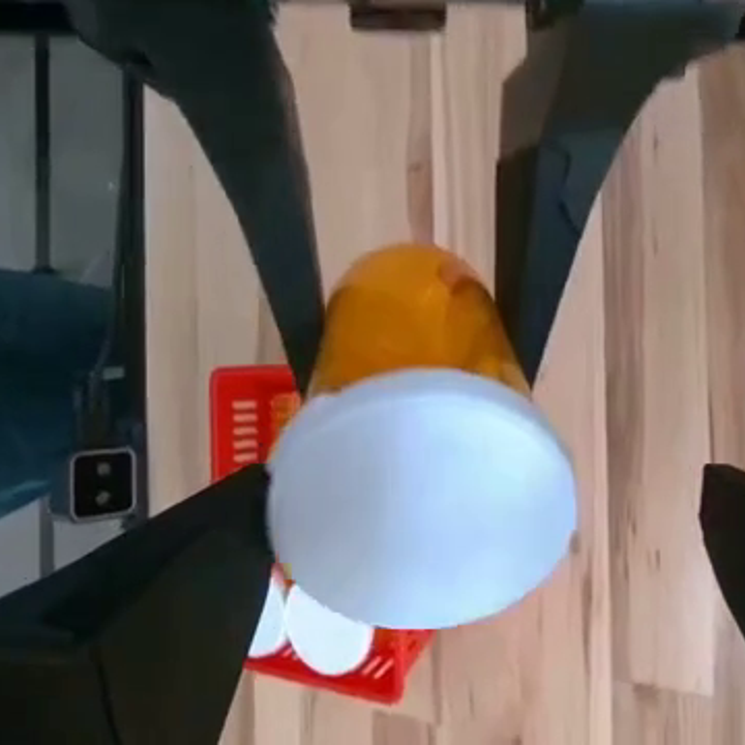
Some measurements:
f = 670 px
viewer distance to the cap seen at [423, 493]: 0.09 m
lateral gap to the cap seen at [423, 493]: left by 0.01 m
